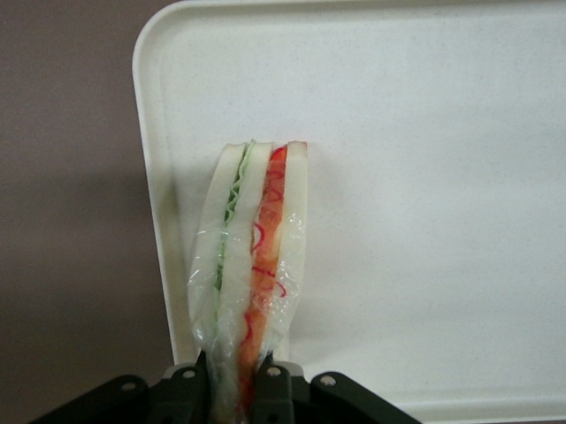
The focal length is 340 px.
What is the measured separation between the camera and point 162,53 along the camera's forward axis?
7.35 inches

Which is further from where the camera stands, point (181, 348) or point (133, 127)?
point (181, 348)

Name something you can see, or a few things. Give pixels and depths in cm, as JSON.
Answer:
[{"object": "triangular white-bread sandwich", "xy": [250, 264], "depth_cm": 13.6}, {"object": "cream tray", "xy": [424, 177], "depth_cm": 20.5}]

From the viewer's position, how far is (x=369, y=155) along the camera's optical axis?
7.95 inches

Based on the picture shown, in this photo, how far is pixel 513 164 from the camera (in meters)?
0.20

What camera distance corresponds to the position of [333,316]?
22.6 centimetres

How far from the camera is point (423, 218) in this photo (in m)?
0.21

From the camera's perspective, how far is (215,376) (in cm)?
12.0

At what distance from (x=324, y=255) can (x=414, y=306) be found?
2.77 inches

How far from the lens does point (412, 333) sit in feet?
0.76

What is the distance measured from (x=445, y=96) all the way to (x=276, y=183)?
0.11 meters

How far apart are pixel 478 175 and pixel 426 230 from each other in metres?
0.04

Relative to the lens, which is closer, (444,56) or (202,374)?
(202,374)

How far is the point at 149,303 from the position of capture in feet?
0.74

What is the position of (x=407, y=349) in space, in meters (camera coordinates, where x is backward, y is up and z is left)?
(-0.233, -0.091, -0.083)

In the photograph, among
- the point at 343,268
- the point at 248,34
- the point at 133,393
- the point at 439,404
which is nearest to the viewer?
the point at 133,393

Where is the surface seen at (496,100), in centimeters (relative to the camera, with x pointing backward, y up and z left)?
(-19.5, 6.7, -12.1)

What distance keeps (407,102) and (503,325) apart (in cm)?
16.3
